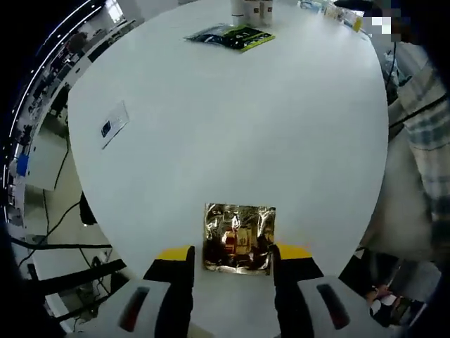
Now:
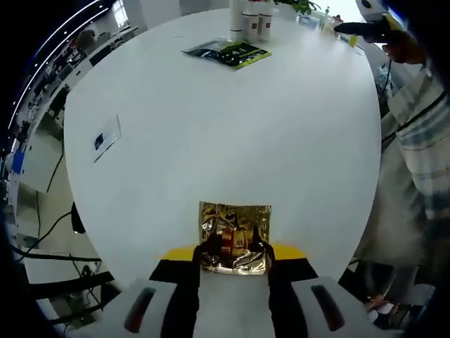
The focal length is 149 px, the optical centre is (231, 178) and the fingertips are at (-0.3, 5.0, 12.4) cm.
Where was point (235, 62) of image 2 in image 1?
[240, 45]
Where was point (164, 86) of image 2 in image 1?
[169, 72]
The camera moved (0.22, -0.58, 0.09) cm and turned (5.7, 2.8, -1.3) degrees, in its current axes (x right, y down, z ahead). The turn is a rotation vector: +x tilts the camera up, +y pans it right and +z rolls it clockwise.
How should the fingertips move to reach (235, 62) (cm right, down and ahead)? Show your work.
Match in image 1: (240, 45)
Lens distortion: too large to triangulate
Depth by eye ≈ 19.7 cm
Right of the camera ≈ 0.7 cm
Down from the camera ≈ -19.8 cm
From the fingertips = (right, down, depth) - fingertips = (0.7, -19.8, 19.7) - (-0.3, 5.0, 12.4) = (1.0, -24.8, 7.3) cm
Between the fingers? no
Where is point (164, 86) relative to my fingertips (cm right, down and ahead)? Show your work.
Match in image 1: (169, 72)
Lens distortion: too large to triangulate
Depth by eye ≈ 18.3 cm
Right of the camera ≈ -10.4 cm
Down from the camera ≈ -14.3 cm
From the fingertips = (right, down, depth) - fingertips = (-10.4, -14.3, 18.3) - (-0.3, 5.0, 12.4) = (-10.1, -19.3, 5.9) cm
Between the fingers? no
